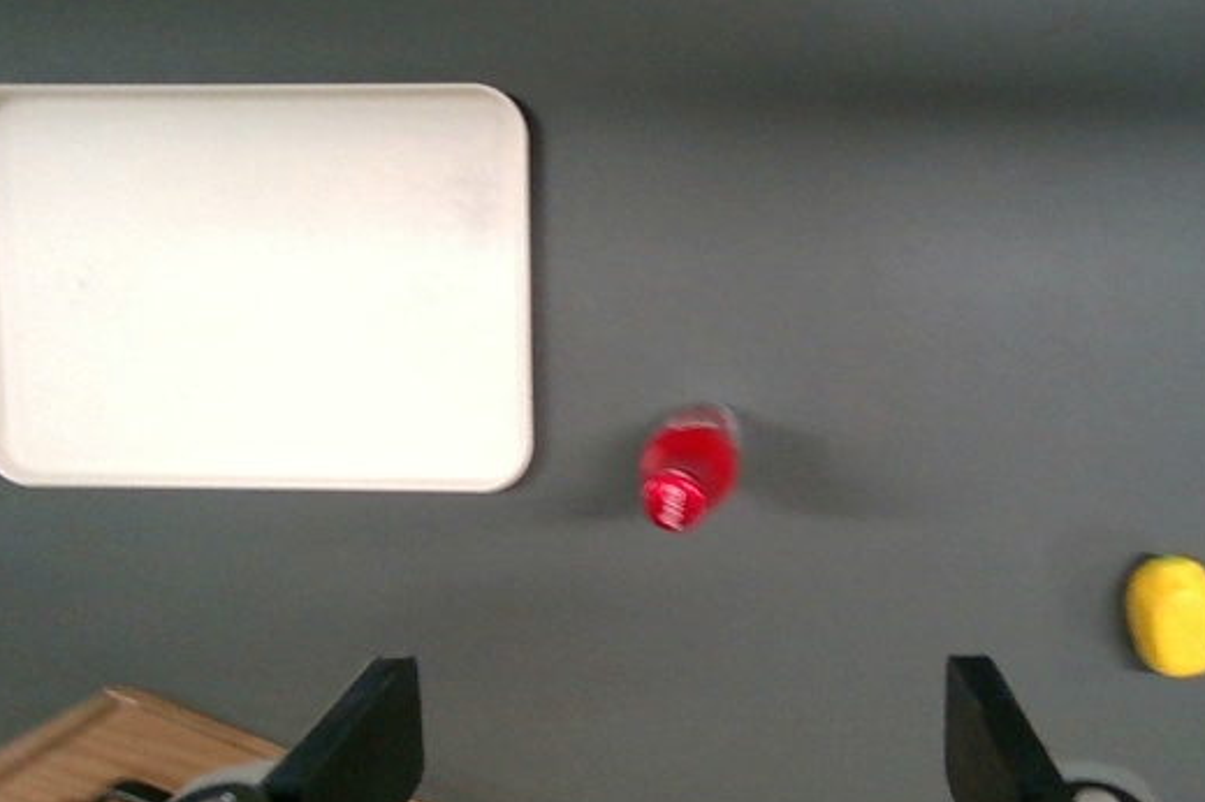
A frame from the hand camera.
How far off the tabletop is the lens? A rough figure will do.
~59 centimeters
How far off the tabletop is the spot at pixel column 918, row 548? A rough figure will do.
~0 centimeters
